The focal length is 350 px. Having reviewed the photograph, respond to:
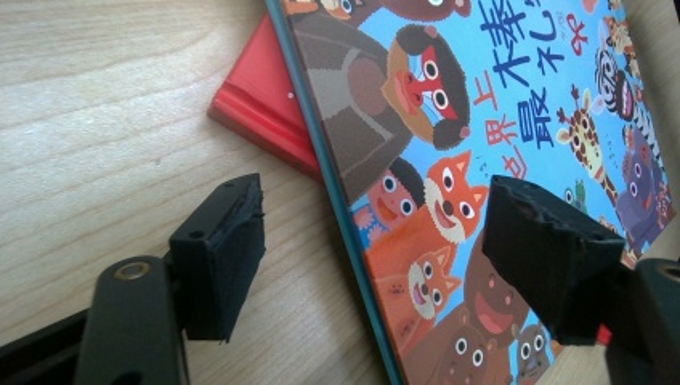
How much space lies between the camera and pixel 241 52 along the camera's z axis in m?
0.11

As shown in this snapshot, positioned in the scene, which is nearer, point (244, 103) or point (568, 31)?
point (244, 103)

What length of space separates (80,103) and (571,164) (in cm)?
22.1

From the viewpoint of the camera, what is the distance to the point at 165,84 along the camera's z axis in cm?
9.7

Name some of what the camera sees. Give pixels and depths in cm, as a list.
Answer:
- bare worktop (105,103): 8.8 cm
- red book (265,100): 10.1 cm

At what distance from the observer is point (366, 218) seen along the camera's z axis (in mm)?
115

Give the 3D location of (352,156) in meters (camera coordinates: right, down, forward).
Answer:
(0.004, -0.012, 0.114)

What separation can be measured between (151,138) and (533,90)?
17.4 centimetres

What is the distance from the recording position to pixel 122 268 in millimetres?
63

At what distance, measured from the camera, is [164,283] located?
0.195 feet

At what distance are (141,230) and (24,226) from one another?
0.02 metres

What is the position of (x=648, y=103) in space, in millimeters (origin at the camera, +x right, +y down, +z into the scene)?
(258, -74, 288)

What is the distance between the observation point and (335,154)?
11.0cm

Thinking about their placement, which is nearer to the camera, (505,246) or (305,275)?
(505,246)

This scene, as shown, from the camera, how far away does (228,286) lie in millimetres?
68

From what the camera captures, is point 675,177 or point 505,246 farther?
point 675,177

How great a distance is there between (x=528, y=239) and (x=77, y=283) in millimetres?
106

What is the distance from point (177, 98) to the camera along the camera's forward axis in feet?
0.32
